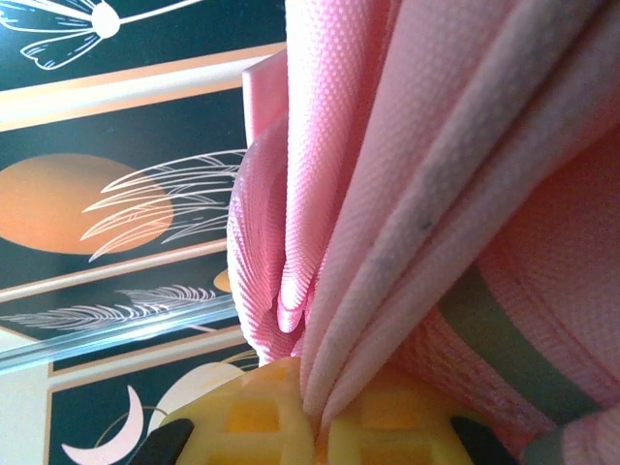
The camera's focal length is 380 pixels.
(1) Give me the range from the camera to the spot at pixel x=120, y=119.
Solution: around 40.4 cm
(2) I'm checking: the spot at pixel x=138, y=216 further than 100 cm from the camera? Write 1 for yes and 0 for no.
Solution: 0
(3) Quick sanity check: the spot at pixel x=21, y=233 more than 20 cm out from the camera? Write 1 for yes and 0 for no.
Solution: 1
